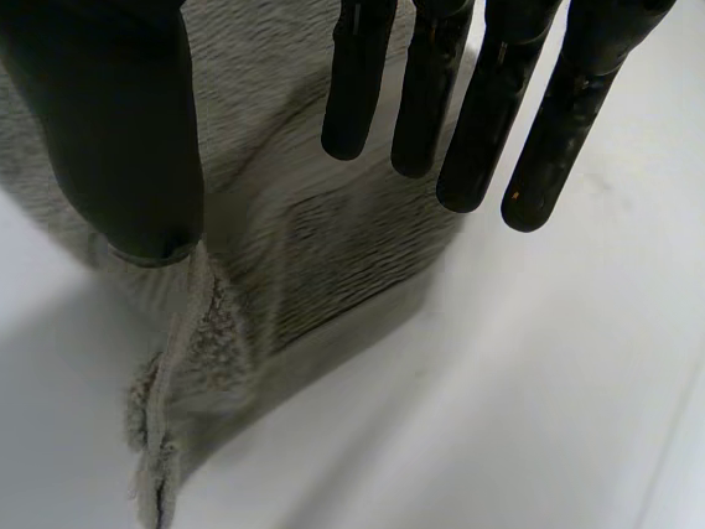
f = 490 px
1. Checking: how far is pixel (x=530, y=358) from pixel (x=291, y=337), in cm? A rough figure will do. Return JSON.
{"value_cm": 12}
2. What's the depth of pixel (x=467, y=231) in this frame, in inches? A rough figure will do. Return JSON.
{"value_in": 10}
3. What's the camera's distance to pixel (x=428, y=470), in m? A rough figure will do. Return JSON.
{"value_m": 0.19}
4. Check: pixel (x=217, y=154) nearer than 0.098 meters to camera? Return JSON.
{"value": false}
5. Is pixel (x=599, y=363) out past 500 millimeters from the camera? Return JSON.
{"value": false}
